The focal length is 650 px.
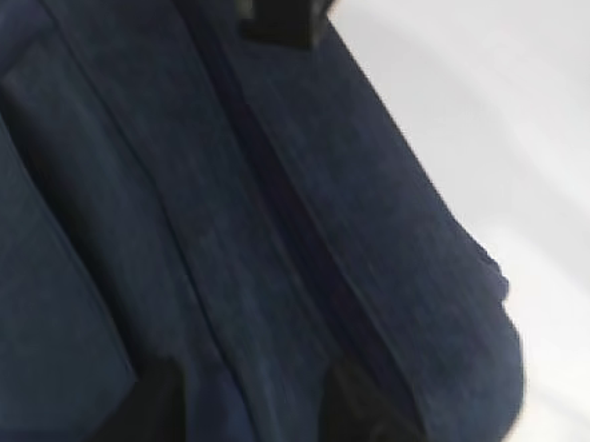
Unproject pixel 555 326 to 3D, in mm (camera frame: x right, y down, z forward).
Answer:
(148, 60, 390)

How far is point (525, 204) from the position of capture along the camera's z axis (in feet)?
1.34

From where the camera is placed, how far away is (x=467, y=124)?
1.344 feet

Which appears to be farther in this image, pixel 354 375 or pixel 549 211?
pixel 549 211

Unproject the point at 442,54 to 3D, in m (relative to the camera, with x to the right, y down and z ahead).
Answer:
(0.091, -0.103, 0.421)

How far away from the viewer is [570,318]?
39.7 centimetres

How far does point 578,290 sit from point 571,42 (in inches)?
7.24

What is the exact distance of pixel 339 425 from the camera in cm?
10.0

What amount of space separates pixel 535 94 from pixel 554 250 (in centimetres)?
10.7

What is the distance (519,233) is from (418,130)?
0.09 meters

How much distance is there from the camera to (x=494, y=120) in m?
0.42

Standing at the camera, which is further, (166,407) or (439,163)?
(439,163)

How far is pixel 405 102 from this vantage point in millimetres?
393

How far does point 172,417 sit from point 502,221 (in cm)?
33.4

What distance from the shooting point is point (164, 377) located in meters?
0.10

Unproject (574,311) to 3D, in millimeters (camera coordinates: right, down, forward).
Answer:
(162, 53, 400)

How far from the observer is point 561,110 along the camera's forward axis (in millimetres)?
453

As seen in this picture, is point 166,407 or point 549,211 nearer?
point 166,407

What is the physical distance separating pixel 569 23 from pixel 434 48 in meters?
0.13

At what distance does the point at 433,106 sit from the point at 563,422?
0.19m

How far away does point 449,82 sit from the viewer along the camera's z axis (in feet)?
1.36
